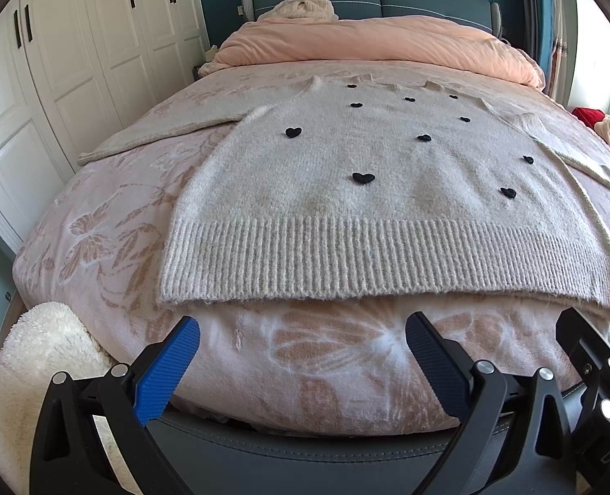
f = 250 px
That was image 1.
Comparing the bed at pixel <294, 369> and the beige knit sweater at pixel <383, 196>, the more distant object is the beige knit sweater.
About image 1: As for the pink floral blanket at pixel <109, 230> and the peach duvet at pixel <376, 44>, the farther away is the peach duvet.
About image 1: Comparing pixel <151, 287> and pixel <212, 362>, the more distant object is pixel <151, 287>.
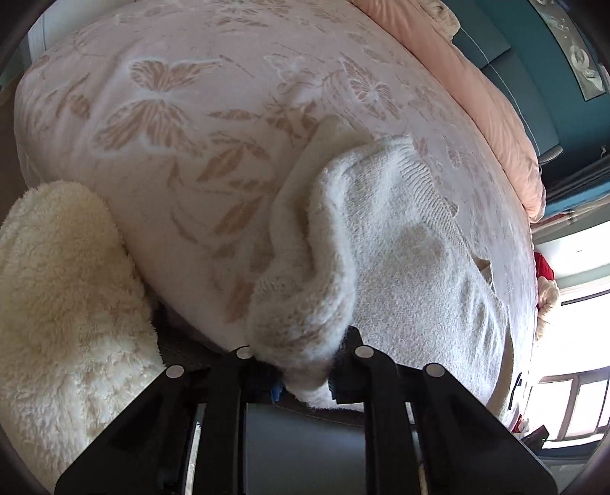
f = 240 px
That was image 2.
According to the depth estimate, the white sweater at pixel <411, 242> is 21.5 centimeters from the camera.
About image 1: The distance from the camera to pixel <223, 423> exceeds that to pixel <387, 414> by 2.1 centimeters.
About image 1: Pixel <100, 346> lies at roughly 15.0 centimeters from the camera.
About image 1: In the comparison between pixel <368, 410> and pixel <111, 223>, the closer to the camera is pixel <368, 410>.
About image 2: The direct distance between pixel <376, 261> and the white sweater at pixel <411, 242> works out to 5.7 centimeters.
